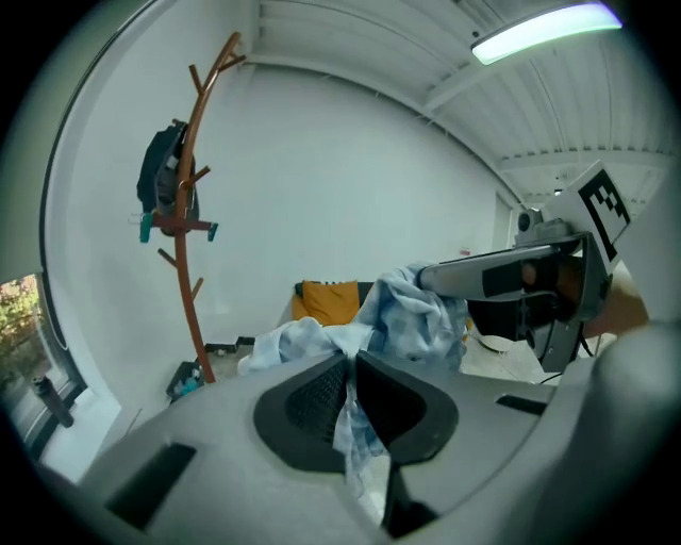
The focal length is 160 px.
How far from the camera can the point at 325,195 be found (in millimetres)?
1260

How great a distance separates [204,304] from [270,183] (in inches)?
44.94

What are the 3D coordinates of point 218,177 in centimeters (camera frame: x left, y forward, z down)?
(97.6, 93.9, -75.0)

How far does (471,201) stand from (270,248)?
2697 millimetres

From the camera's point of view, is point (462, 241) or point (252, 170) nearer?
point (252, 170)

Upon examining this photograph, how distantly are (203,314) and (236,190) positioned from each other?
106.7cm

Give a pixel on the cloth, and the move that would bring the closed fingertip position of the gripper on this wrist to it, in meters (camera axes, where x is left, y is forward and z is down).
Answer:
(410, 320), offset (-0.044, 0.013, -0.016)

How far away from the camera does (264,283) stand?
1254 millimetres

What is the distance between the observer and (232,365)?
1045 millimetres

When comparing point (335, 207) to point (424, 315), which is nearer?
point (424, 315)

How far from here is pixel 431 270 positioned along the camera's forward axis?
12.4cm

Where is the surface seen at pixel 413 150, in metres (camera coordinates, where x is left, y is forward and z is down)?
(-0.736, 1.434, -1.357)

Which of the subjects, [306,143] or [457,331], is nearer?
[457,331]

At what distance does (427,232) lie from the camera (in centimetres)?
170.7

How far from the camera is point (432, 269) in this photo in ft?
0.406

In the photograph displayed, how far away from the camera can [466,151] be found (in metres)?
1.715

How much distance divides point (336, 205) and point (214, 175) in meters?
1.028

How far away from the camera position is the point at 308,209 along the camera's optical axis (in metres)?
1.241
